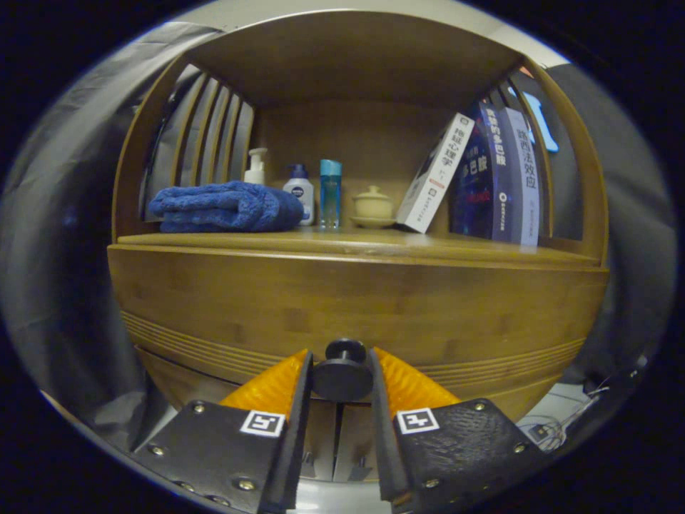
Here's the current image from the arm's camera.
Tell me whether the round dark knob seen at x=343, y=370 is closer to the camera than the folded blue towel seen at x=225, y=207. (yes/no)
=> yes
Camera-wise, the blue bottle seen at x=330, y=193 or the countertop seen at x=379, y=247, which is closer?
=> countertop
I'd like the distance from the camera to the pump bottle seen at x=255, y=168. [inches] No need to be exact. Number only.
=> 17
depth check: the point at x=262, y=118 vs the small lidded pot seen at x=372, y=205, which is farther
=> point at x=262, y=118
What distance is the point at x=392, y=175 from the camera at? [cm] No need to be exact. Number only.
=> 48
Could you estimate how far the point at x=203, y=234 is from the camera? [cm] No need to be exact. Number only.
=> 20
